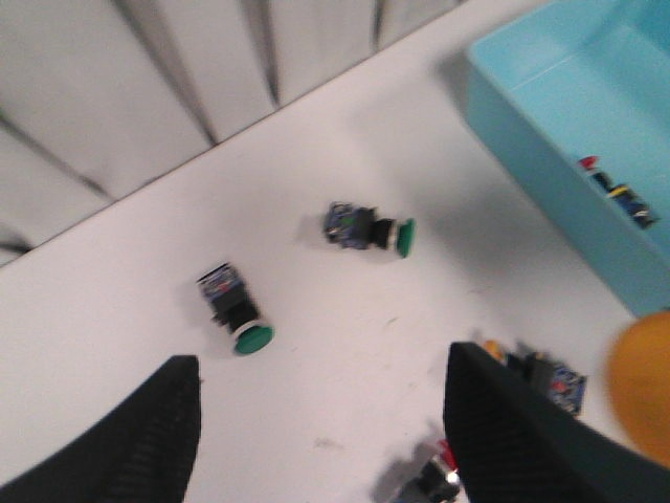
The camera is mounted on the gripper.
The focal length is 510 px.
Q: The spot at pixel (559, 193) is how far from the camera?
A: 0.428 m
Q: How far does the camera sit from the spot at pixel (69, 311)?
A: 0.492 m
Q: the spot at pixel (128, 151) vs the spot at pixel (6, 23), which is further away
A: the spot at pixel (128, 151)
